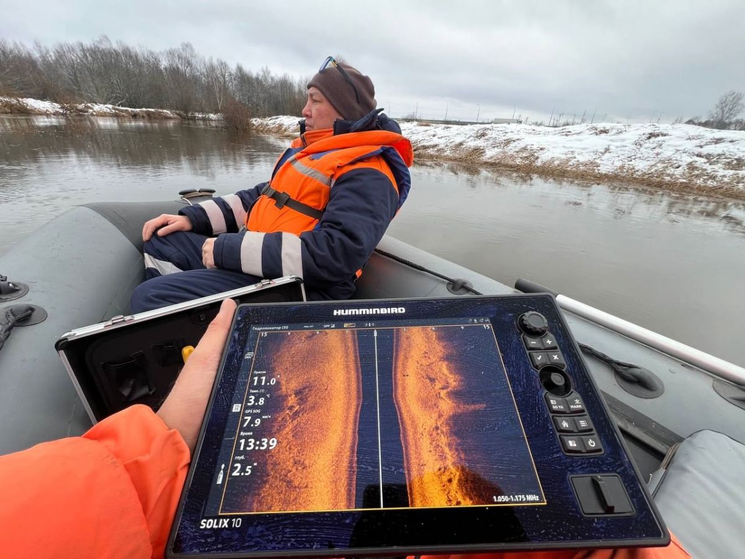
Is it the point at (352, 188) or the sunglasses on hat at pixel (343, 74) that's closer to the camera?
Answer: point at (352, 188)
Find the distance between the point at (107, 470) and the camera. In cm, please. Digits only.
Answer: 49.9
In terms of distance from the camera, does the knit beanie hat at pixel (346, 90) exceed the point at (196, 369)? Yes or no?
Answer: yes
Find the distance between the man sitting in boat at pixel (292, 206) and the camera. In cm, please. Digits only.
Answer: 124.0
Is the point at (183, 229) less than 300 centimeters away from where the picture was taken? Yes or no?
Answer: yes
